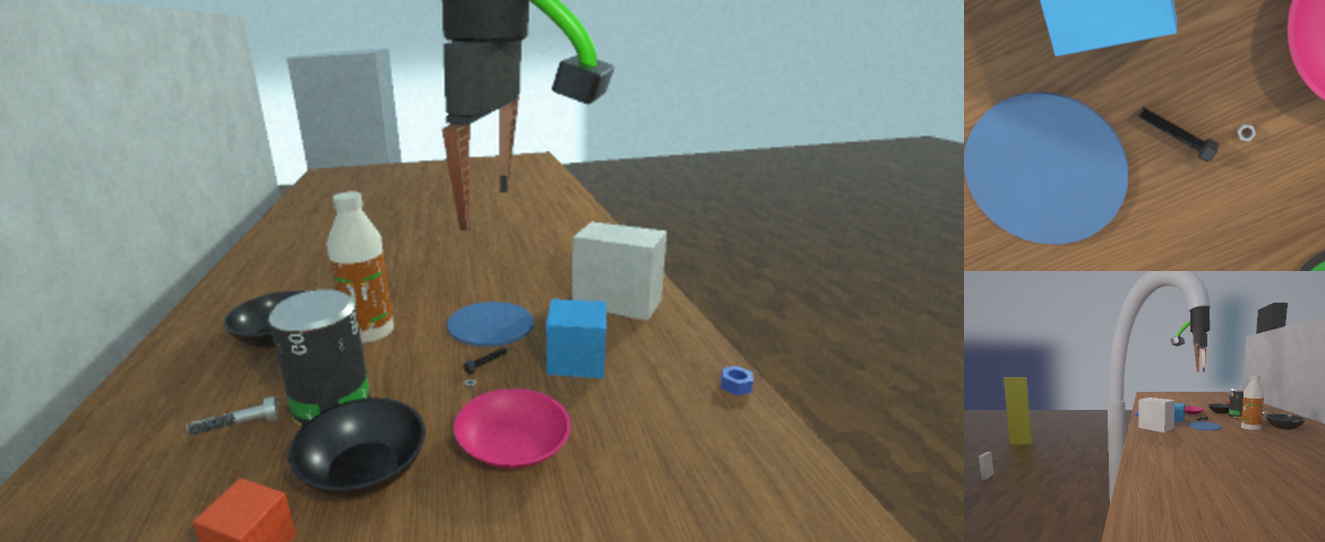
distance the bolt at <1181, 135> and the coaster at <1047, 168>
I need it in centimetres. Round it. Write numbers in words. Nine centimetres.
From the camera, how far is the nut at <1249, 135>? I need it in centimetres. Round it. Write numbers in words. Twenty-eight centimetres.
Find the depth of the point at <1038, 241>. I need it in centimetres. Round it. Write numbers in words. Thirty-two centimetres.
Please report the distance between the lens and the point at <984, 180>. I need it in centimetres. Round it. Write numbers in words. Thirty centimetres.
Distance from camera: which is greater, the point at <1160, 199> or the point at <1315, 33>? The point at <1160, 199>.
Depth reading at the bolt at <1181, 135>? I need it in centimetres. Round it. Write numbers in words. Twenty-eight centimetres.
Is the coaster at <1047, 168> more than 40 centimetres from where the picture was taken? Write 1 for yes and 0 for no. 0
